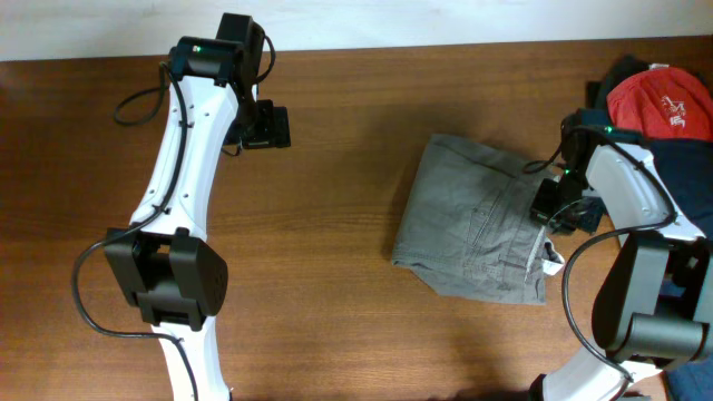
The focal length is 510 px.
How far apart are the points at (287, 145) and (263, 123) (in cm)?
4.9
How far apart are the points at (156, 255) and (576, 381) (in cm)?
50.8
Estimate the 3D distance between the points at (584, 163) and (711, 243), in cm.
20.8
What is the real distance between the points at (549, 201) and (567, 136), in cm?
11.0
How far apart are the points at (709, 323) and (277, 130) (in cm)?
57.3
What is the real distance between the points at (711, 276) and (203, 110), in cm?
51.8
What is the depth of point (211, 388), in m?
0.640
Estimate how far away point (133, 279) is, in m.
0.507
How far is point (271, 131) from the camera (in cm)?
73.6
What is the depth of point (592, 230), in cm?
78.1
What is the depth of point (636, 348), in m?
0.487
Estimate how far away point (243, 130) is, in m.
0.704
